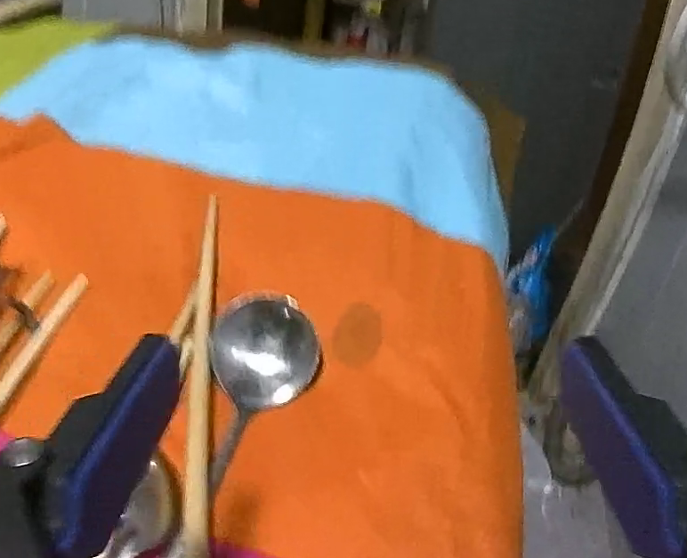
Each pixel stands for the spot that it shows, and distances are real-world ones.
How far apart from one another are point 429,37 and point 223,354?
973 mm

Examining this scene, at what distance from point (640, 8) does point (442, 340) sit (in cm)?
106.4

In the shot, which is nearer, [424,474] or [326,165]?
[424,474]

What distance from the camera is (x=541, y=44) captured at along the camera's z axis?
3.232ft

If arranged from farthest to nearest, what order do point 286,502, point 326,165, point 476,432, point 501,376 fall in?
point 326,165, point 501,376, point 476,432, point 286,502

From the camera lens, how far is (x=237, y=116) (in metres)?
0.35

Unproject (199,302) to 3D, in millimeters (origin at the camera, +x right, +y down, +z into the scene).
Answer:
(-62, 11, 232)

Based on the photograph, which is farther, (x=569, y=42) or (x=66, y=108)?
(x=569, y=42)

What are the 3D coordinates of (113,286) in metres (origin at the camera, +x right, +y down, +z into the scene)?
(-0.106, 0.006, 0.239)

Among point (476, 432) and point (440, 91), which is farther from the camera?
point (440, 91)

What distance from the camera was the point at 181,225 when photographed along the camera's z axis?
0.28 meters

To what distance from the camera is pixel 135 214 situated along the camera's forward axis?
0.911 feet

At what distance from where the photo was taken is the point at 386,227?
0.28m

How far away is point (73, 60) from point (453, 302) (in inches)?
14.71

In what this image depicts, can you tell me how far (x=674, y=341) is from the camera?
2.614 ft

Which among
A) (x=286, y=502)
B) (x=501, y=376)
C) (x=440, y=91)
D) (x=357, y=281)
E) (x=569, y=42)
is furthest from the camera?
(x=569, y=42)

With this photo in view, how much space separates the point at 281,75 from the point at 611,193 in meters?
0.66

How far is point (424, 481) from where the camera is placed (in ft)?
0.60

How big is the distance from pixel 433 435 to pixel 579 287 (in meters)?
0.85

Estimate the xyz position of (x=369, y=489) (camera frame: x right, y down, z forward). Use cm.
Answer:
(0.8, 7.3, 17.9)

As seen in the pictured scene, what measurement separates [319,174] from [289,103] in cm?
8.9

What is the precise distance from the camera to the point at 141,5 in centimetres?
68.8

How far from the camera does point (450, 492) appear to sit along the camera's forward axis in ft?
0.60
